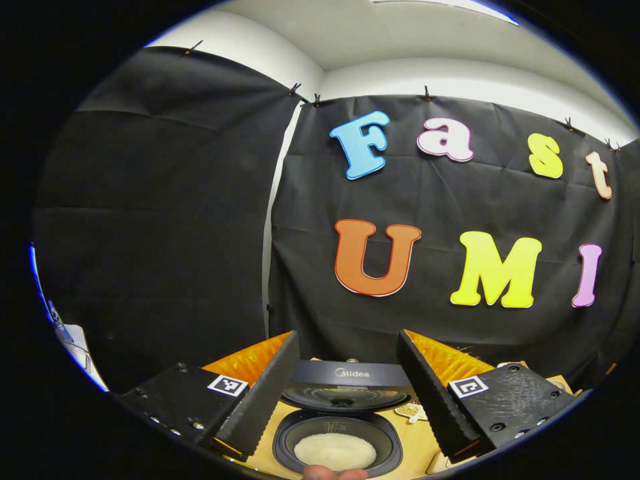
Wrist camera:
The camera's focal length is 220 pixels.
> What's the distance from my viewpoint to the rice cooker near (345,375)?
around 17.6 cm
> Depth to the spot at pixel (443,237), please.
around 63.8 cm
> please estimate depth for the spot at pixel (417,220)
around 68.7 cm
> For this image, determine the depth of the spot at pixel (513,124).
around 49.0 cm
> In this image, which is closer: the spot at pixel (197,358) or the spot at pixel (245,346)?
the spot at pixel (197,358)
> From this vantage point, how far off is the spot at pixel (431,276)?
around 63.3 cm
> Now find how far the spot at pixel (513,124) is from the rice cooker near (345,375).
around 112.7 cm
> For this image, determine the depth of the spot at pixel (271,143).
around 83.1 cm
